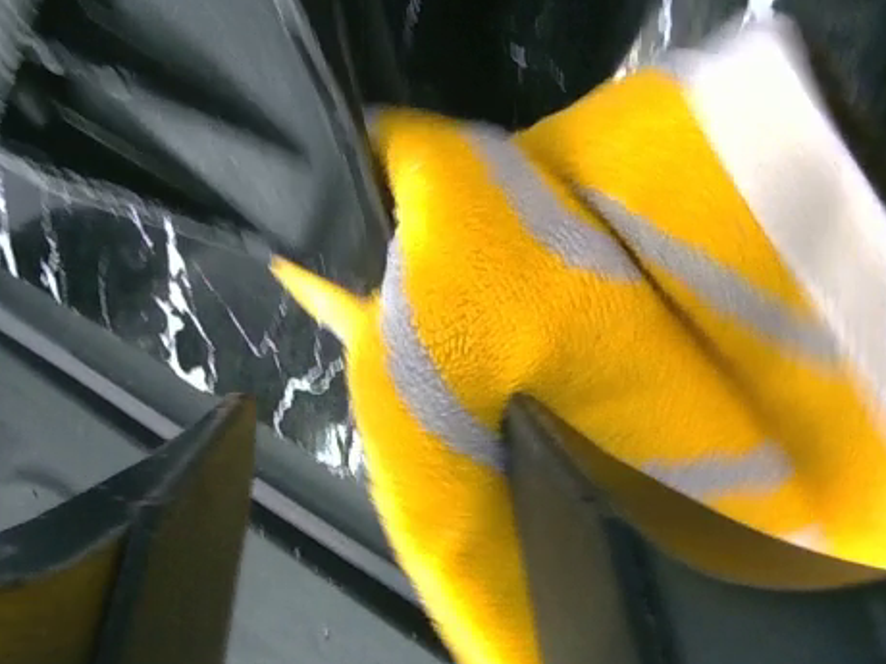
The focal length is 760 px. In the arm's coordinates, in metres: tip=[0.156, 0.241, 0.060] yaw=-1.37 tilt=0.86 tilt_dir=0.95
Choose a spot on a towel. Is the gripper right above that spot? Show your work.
Towel: at (673, 260)
Going straight down, the gripper lands at: (378, 414)
Gap right in the picture ≈ 0.045 m
Gap up in the picture ≈ 0.032 m
Picture right, in the arm's axes = (cos(yaw), sin(yaw)) = (cos(-1.37), sin(-1.37)) = (0.199, -0.980)
Picture up, in the arm's axes = (-sin(yaw), cos(yaw)) = (0.980, 0.199)
Move = gap right · picture right + gap up · picture up = 0.045 · (0.199, -0.980) + 0.032 · (0.980, 0.199) = (0.040, -0.038) m
Goal = tip + move = (0.156, 0.241) + (0.040, -0.038) = (0.196, 0.203) m
Distance to move = √(0.040² + (-0.038)²) = 0.055 m
Lined up (within 0.02 m)? 0.055 ≥ 0.02, so no
